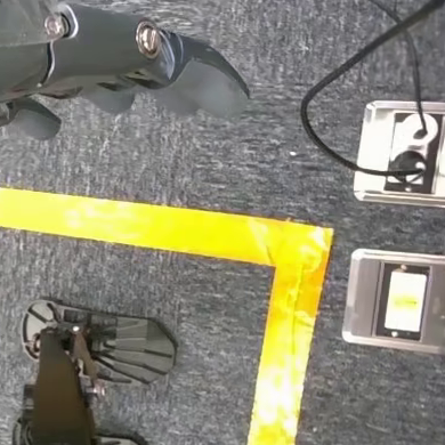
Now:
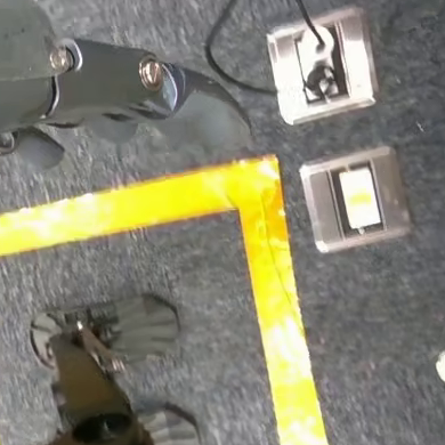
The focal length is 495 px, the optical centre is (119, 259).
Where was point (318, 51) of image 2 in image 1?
[417, 137]
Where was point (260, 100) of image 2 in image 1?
[336, 165]
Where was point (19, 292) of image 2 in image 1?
[28, 272]
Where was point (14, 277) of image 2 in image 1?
[28, 256]
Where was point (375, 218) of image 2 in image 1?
[414, 326]
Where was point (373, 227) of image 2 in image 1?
[409, 334]
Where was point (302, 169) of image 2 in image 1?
[356, 250]
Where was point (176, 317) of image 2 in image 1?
[174, 352]
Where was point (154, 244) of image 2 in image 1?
[178, 272]
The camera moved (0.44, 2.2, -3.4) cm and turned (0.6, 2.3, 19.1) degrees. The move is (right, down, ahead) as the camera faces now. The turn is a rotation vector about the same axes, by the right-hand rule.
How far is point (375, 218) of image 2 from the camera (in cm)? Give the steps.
Same point in image 1: (414, 326)
Lens distortion: small
With the camera's turn undone = (414, 326) rotated by (-0.6, -2.3, -19.1) degrees = (394, 235)
Parallax in x = 394 - 375 = 19 px
Pixels from centre = 394 - 119 = 275 px
Depth = (focal length * move right - pixels from centre * move ahead) / parallax = (495 * 0.44 - 275 * (-3.4)) / 19 = (217.8 - (-935)) / 19 = 1152.8 / 19 = 60.7 cm
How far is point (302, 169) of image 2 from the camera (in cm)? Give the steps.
Same point in image 1: (356, 250)
Lens distortion: small
With the camera's turn undone = (356, 250) rotated by (-0.6, -2.3, -19.1) degrees = (317, 183)
Parallax in x = 317 - 302 = 15 px
Pixels from centre = 317 - 119 = 198 px
Depth = (focal length * move right - pixels from centre * move ahead) / parallax = (495 * 0.44 - 198 * (-3.4)) / 15 = (217.8 - (-673.2)) / 15 = 891 / 15 = 59.4 cm
